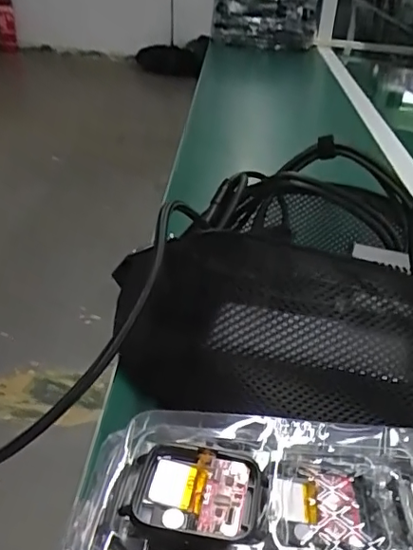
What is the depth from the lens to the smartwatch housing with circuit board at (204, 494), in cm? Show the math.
Edges: (131, 498), (262, 497)
Real span parallel to the image plane ≈ 4.7 cm
Span in pixels = √((262 - 131)² + (498 - 497)²) = 131 px
Focal length ≈ 530 px
Depth = focal length × real span / span in pixels = 530 × 4.7 / 131 = 19.0 cm
